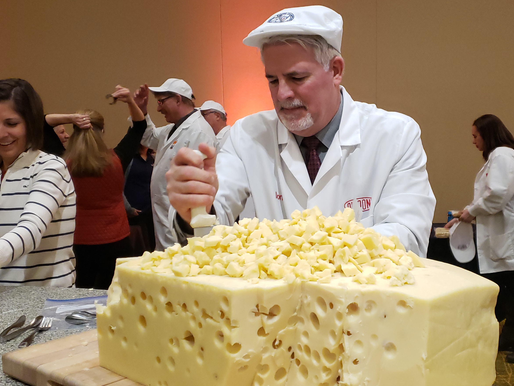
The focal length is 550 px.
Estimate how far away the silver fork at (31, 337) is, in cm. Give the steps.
Opposite edges: (51, 317), (23, 347)
Physical span ≈ 14.6 cm
Span in pixels = √((51 − 23)² + (347 − 317)²) = 41 px
Depth = focal length × physical span / span in pixels = 550 × 14.6 / 41 = 195.9 cm
